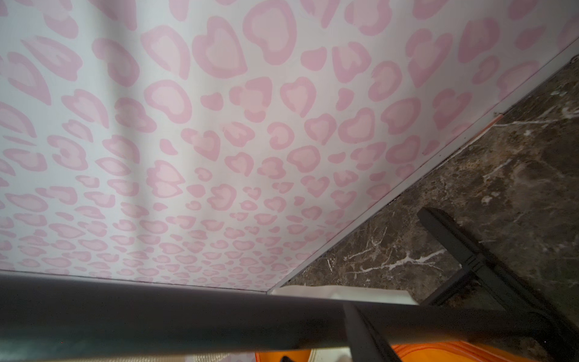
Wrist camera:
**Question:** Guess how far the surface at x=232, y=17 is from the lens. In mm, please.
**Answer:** 243 mm

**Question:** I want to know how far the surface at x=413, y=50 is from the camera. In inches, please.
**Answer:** 11.0 in

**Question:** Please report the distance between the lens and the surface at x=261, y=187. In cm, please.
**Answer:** 42.7 cm

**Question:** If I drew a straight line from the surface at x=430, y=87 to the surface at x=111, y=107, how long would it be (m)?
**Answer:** 0.475 m

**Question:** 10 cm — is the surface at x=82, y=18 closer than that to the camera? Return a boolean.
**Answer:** false

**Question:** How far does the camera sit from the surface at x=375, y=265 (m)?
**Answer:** 0.440 m

